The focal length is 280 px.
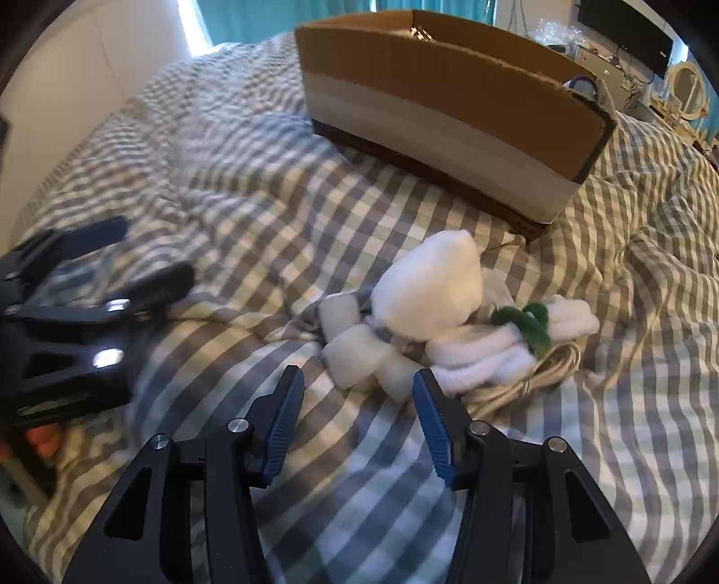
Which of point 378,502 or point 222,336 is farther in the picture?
point 222,336

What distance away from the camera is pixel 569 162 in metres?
0.101

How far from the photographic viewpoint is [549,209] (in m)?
0.135

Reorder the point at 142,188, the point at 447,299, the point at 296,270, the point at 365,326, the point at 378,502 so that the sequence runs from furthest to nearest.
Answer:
the point at 142,188 → the point at 296,270 → the point at 365,326 → the point at 447,299 → the point at 378,502

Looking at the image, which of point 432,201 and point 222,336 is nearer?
point 222,336

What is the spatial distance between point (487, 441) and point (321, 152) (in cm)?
20.1

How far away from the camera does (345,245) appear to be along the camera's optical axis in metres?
0.159

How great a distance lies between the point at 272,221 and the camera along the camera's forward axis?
167mm

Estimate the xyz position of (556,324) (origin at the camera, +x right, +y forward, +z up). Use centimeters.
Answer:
(9.5, 10.9, -1.1)

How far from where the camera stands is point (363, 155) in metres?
0.193

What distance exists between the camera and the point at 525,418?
0.111 metres

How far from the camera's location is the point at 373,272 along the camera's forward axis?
5.95 inches

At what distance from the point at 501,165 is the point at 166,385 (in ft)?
0.701

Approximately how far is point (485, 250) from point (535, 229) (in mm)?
49

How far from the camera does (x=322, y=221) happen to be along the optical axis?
0.166 m

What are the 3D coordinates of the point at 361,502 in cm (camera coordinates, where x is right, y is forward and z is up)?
(0.1, 9.0, -8.0)

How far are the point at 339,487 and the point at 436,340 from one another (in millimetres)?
79

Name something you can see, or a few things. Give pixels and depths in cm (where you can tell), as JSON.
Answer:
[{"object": "checked bedcover", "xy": [234, 189], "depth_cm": 17.9}, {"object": "cardboard box", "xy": [450, 99], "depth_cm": 11.7}, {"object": "pale cord", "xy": [530, 382]}, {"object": "green tie", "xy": [526, 321]}]
